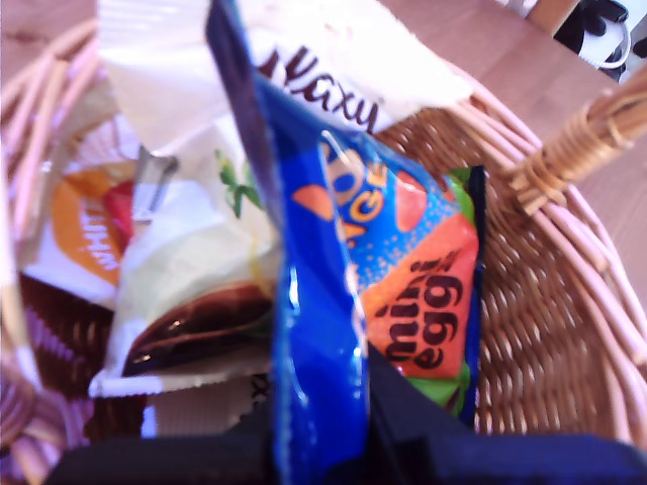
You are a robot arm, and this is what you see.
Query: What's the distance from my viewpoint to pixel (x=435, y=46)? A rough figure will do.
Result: 36 cm.
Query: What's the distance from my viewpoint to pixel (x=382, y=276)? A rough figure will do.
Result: 13 cm.
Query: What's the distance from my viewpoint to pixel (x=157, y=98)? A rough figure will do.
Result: 14 cm.
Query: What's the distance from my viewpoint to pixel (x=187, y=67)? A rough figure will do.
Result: 13 cm.
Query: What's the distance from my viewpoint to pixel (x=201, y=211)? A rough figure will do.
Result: 14 cm.
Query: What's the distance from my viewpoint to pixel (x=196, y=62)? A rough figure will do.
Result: 13 cm.
